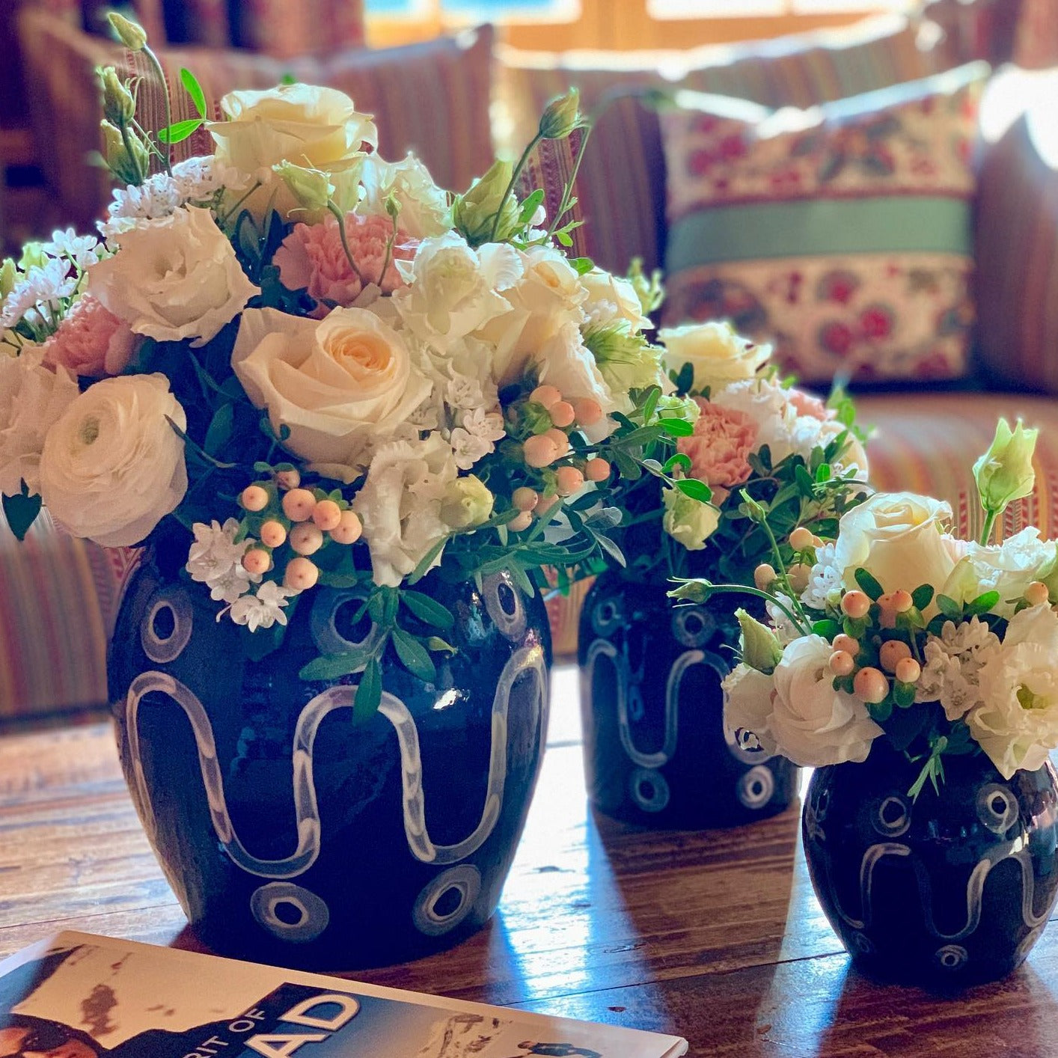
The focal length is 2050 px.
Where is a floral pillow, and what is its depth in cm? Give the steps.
Location: (830, 229)
Endpoints: (669, 212), (970, 242)
Span in pixels = sqrt((970 - 669)^2 + (242 - 212)^2) = 302 px
Actual span: about 33.6 cm
Distance from the camera = focal length * actual span / span in pixels = 2050 * 33.6 / 302 = 228.1 cm
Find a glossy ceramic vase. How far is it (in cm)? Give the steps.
Location: (322, 777)
Endpoints: (120, 740), (529, 800)
Span in pixels = sqrt((529 - 120)^2 + (800 - 740)^2) = 413 px
Actual span: about 23.1 cm
Distance from the camera = focal length * actual span / span in pixels = 2050 * 23.1 / 413 = 114.7 cm
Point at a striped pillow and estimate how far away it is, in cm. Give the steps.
Location: (705, 70)
Endpoints: (509, 150), (915, 38)
Span in pixels = sqrt((915 - 509)^2 + (150 - 38)^2) = 421 px
Actual span: about 49.4 cm
Distance from the camera = focal length * actual span / span in pixels = 2050 * 49.4 / 421 = 240.5 cm
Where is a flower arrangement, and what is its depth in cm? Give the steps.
Location: (738, 462)
Endpoints: (697, 572), (769, 346)
Span in pixels = sqrt((769 - 697)^2 + (572 - 346)^2) = 237 px
Actual span: about 14.5 cm
Distance from the camera = focal length * actual span / span in pixels = 2050 * 14.5 / 237 = 125.4 cm
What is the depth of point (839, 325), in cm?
226.6
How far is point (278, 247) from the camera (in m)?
1.13
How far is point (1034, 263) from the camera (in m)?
2.21
